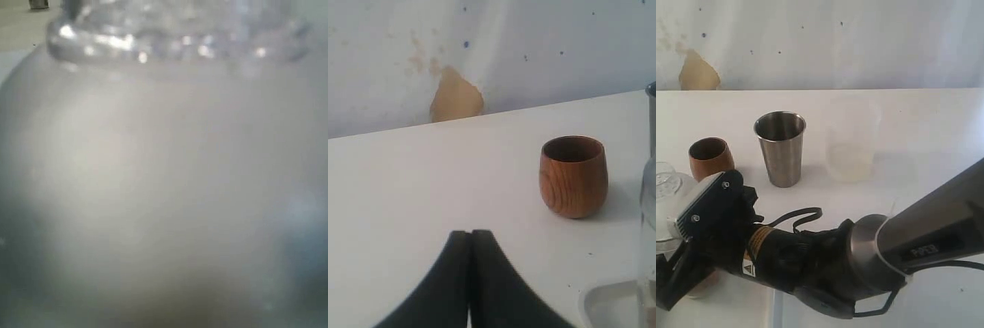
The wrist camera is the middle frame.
How far would I have to move to get from the tray at x=604, y=303 to the wooden cup at x=573, y=177 in a straight line? Answer in centimetres. A rough figure will do.
12 centimeters.
Any idea how wide the wooden cup at x=573, y=177 is? Answer in centimetres. A rough figure will do.
7 centimeters.
Is the tray at x=604, y=303 nearer to the camera than the wooden cup at x=573, y=177, or the other way round?
The tray.
